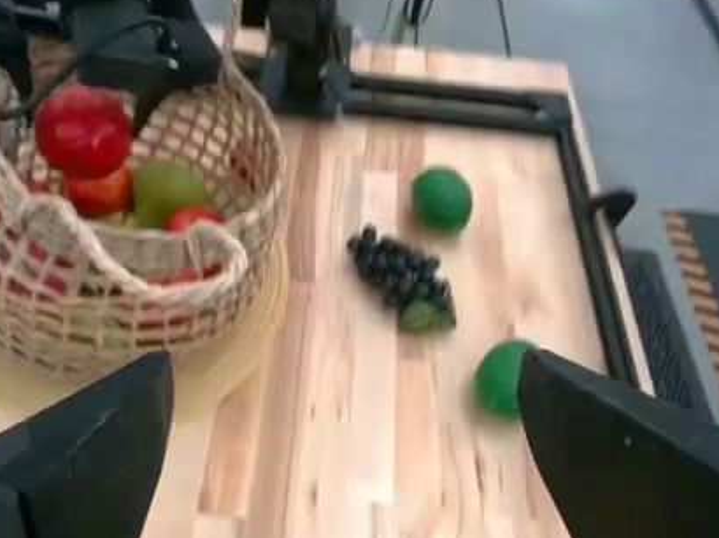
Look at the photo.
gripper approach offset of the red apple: 390 mm.
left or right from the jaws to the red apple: Left.
